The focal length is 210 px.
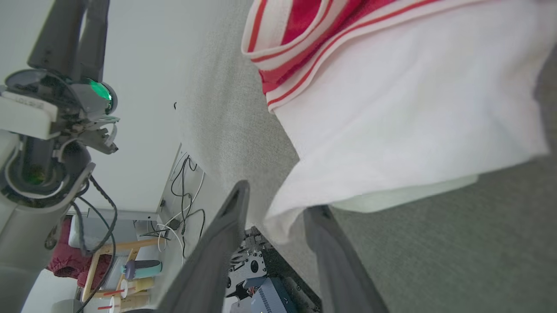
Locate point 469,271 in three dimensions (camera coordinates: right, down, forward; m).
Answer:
(0.082, 0.042, 0.088)

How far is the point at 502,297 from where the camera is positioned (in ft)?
0.260

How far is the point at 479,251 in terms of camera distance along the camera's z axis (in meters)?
0.087

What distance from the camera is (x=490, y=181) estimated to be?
0.086 metres

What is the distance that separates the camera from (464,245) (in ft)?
0.298

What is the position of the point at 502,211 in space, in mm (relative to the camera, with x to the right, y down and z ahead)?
(89, 15, 82)

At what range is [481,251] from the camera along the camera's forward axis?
0.086 meters

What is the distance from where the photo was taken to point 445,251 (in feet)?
0.313

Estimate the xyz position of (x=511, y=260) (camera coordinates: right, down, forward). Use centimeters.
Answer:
(9.0, 3.4, 7.8)

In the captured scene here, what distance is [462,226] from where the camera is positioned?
0.092 metres

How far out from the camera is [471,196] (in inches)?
3.54

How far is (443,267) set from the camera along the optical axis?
0.311 feet
